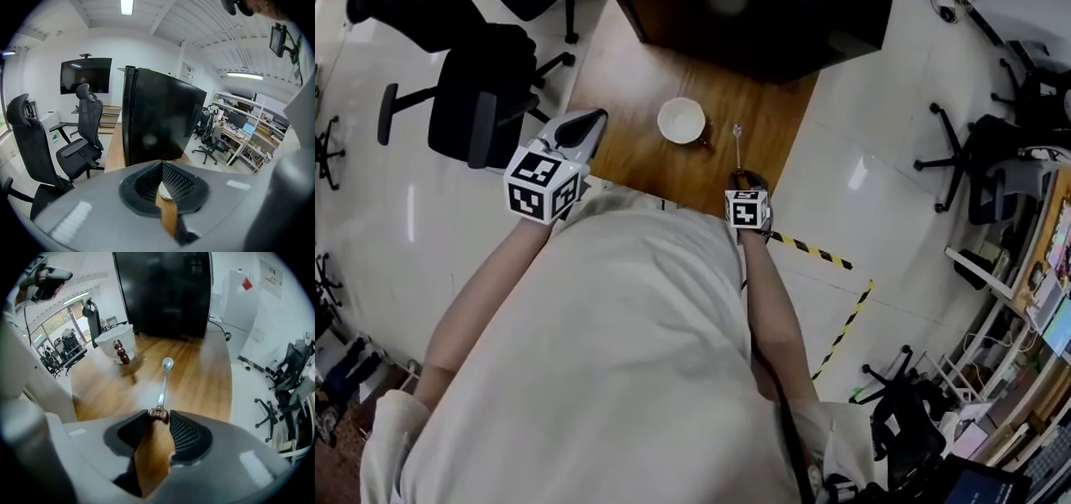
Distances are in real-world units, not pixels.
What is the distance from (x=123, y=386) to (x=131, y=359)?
0.095 m

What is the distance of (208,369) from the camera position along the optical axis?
0.158 metres

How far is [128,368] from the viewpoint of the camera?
0.619 feet

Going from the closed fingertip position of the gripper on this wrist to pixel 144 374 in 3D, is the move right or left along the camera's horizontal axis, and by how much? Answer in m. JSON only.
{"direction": "left", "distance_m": 0.027}

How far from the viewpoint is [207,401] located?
0.367 ft

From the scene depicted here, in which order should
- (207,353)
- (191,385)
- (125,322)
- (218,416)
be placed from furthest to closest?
(125,322)
(207,353)
(191,385)
(218,416)

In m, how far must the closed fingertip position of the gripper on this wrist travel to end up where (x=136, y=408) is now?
0.034

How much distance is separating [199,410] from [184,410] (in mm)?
25

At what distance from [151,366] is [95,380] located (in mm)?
167

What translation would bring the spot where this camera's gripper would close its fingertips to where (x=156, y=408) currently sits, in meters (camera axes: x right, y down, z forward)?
(0.004, 0.004, 0.017)

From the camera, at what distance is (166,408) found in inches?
4.52

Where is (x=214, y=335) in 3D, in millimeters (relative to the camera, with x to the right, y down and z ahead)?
(286, -206, 295)

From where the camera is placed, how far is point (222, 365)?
0.527ft

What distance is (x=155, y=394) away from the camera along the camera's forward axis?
13.2 centimetres

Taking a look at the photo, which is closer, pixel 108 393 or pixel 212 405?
pixel 212 405

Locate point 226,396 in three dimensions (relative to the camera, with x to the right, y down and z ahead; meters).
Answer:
(0.131, 0.040, 0.110)

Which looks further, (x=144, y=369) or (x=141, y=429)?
(x=144, y=369)

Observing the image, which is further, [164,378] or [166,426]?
[164,378]

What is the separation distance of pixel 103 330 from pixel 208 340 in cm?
313.1

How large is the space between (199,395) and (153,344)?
0.223m

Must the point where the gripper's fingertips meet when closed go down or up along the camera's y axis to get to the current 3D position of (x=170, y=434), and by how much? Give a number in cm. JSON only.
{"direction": "down", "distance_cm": 3.2}

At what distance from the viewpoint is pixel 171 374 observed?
6.25 inches

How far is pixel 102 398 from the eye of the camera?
5.33 inches

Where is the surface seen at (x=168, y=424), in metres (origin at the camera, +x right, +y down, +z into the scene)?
(0.016, 0.077, 0.102)

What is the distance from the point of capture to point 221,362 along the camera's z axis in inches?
6.60

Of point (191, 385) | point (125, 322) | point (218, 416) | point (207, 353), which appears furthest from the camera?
point (125, 322)

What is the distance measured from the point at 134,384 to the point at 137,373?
3.2 centimetres
